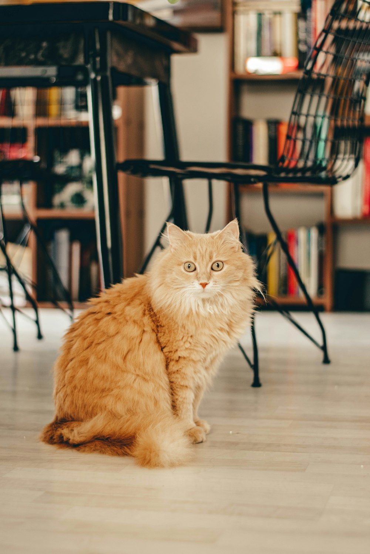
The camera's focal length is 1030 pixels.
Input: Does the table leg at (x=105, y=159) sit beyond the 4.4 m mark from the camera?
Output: no
